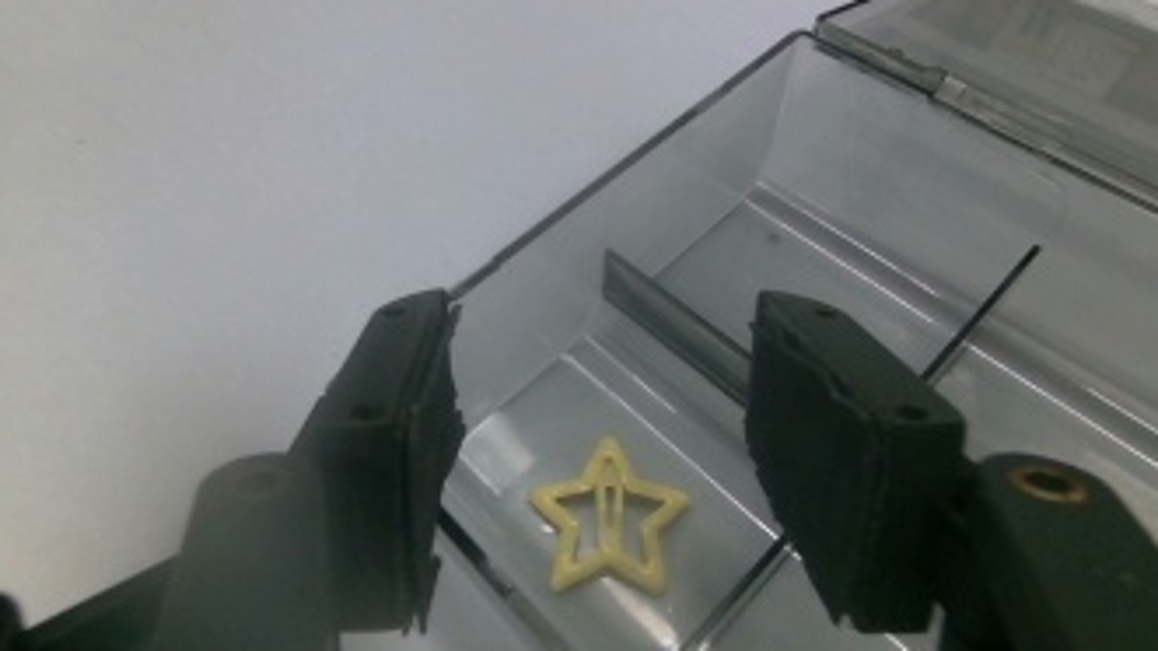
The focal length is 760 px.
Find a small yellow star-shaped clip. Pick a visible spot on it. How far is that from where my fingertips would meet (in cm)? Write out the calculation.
Where the fingertips would meet: at (594, 348), depth: about 11.2 cm
Small yellow star-shaped clip: at (603, 481), depth: about 14.9 cm
Forward = object depth - fingertip depth = 14.9 - 11.2 = 3.7 cm
Right of the fingertips: about 0.5 cm
Down from the fingertips: about 2.8 cm
Straight-line distance = sqrt(forward^2 + right^2 + down^2) = sqrt(3.7^2 + 0.5^2 + 2.8^2) = 4.7 cm
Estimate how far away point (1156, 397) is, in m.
0.152
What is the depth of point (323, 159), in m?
0.210
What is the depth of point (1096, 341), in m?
0.159
